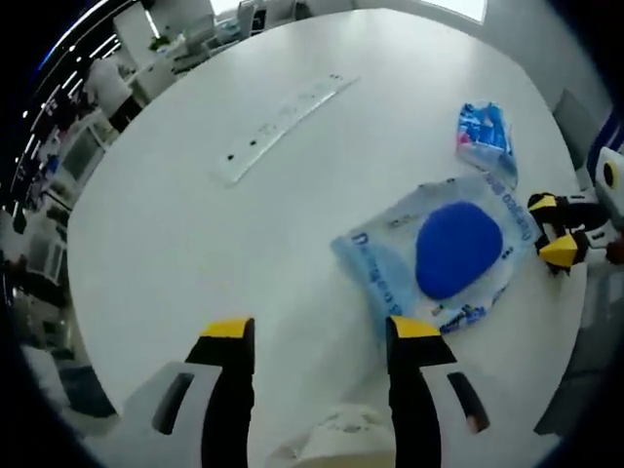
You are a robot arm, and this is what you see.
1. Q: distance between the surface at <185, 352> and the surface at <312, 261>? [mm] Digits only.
161
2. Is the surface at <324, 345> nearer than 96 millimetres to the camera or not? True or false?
False
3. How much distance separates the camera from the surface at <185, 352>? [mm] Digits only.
149
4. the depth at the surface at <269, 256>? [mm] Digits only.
178
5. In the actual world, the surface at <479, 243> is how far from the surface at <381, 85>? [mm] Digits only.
283
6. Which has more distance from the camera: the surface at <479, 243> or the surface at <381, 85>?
surface at <381, 85>
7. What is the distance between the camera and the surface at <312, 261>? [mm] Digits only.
173
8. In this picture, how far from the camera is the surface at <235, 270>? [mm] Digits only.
176
